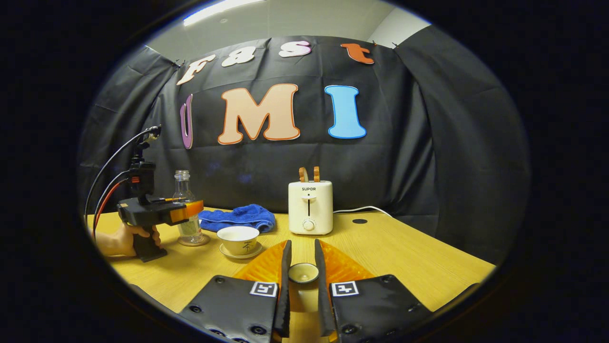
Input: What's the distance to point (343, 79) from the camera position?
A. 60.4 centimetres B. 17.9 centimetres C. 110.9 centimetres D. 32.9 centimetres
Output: A.
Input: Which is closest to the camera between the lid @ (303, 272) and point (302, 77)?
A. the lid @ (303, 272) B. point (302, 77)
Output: A.
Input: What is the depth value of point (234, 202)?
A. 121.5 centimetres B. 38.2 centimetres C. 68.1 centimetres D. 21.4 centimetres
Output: C.
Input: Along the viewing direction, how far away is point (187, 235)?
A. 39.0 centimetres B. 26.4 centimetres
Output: B.
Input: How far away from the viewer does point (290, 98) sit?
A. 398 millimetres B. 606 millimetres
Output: B.
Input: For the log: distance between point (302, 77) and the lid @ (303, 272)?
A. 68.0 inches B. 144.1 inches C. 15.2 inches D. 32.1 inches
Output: D.
